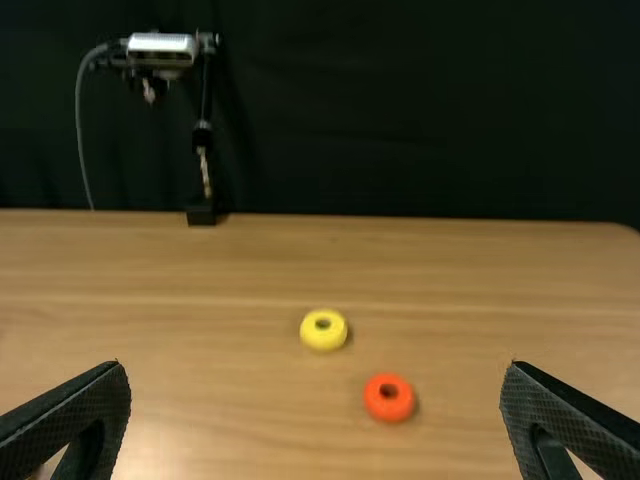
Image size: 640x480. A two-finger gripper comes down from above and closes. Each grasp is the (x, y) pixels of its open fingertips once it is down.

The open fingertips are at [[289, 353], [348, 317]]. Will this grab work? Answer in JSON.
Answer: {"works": true}

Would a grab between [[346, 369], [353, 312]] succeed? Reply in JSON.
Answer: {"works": false, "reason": "slips"}

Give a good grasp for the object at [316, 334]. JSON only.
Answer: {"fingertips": [[291, 335], [356, 336]]}

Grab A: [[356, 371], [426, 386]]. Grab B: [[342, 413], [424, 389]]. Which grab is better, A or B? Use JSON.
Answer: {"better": "B", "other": "slips"}

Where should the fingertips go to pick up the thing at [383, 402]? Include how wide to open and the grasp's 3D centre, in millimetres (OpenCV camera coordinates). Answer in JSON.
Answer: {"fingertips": [[351, 396], [425, 412]], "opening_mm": 64, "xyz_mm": [64, 140, 333]}

